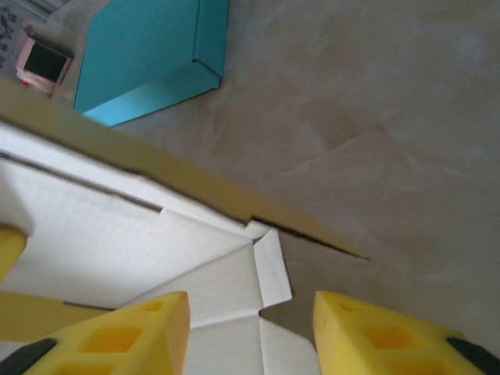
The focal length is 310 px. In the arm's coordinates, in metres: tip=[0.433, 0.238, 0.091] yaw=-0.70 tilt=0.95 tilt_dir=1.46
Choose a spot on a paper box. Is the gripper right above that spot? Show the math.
Paper box: at (127, 224)
Spot straight below the gripper: (278, 304)
Offset right in the image ~ -0.049 m
Offset up in the image ~ 0.029 m
Image right, in the arm's axes = (cos(yaw), sin(yaw)) = (cos(-0.70), sin(-0.70)) = (0.765, -0.644)
Image up, in the arm's axes = (-sin(yaw), cos(yaw)) = (0.644, 0.765)
Move = offset right * image right + offset up * image up = -0.049 * (0.765, -0.644) + 0.029 * (0.644, 0.765) = (-0.019, 0.054) m
Target = tip + move = (0.433, 0.238) + (-0.019, 0.054) = (0.414, 0.292) m
Length of the move = sqrt((-0.019)**2 + 0.054**2) = 0.057 m
Lined up (within 0.02 m)? 0.057 >= 0.02, so no
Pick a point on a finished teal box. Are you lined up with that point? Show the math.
Finished teal box: at (153, 55)
Spot straight below the gripper: (278, 304)
Offset right in the image ~ -0.131 m
Offset up in the image ~ 0.188 m
Image right, in the arm's axes = (cos(yaw), sin(yaw)) = (cos(-0.70), sin(-0.70)) = (0.765, -0.644)
Image up, in the arm's axes = (-sin(yaw), cos(yaw)) = (0.644, 0.765)
Move = offset right * image right + offset up * image up = -0.131 * (0.765, -0.644) + 0.188 * (0.644, 0.765) = (0.021, 0.228) m
Target = tip + move = (0.433, 0.238) + (0.021, 0.228) = (0.454, 0.466) m
Length of the move = sqrt(0.021**2 + 0.228**2) = 0.229 m
Lined up (within 0.02 m)? 0.229 >= 0.02, so no
